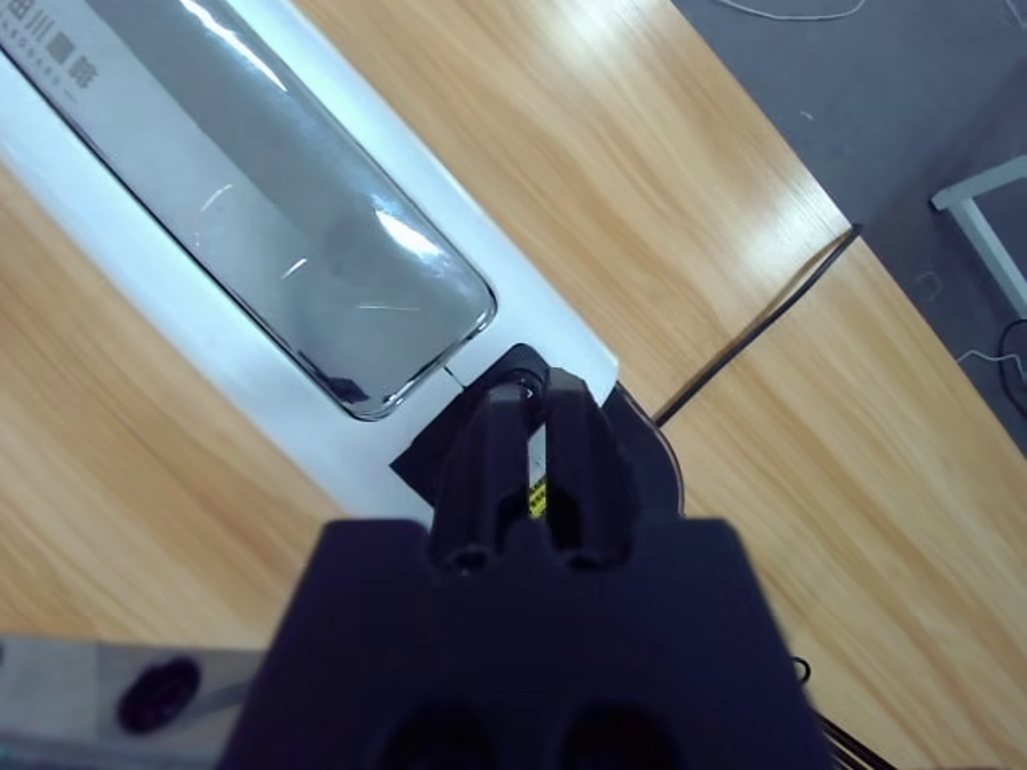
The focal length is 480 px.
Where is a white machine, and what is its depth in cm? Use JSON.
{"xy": [222, 164], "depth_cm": 11.7}
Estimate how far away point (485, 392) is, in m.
0.13
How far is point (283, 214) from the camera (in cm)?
11.9
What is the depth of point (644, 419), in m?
0.19
